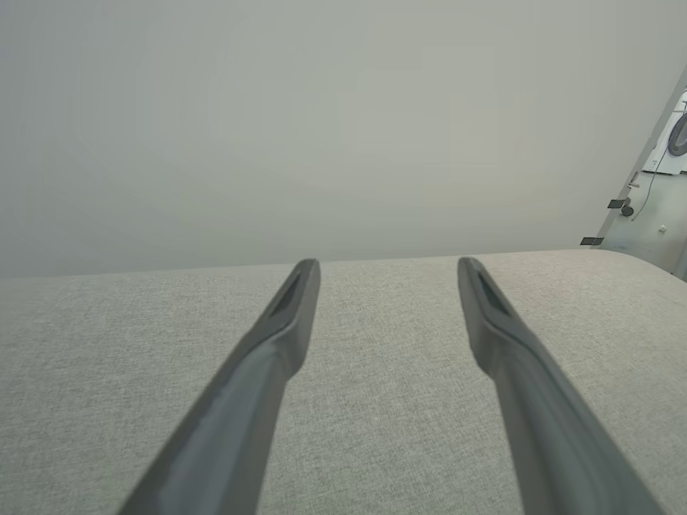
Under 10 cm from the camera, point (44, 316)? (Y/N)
N
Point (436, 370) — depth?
25.3 cm
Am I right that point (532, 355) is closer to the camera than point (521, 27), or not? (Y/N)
Y
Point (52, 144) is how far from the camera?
45.8 cm
